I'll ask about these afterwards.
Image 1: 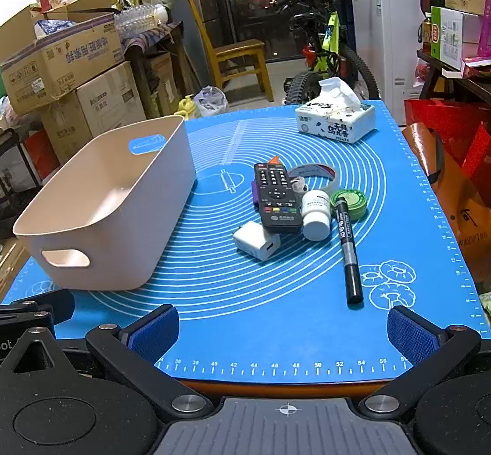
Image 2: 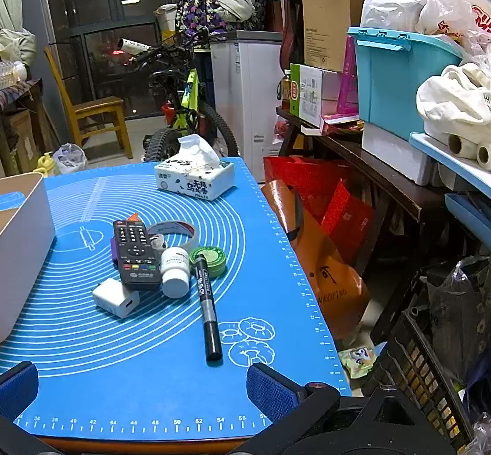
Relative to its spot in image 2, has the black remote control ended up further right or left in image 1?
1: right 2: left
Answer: 1
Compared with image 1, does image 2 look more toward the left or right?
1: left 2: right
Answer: 2
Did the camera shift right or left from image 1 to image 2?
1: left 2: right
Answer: 2
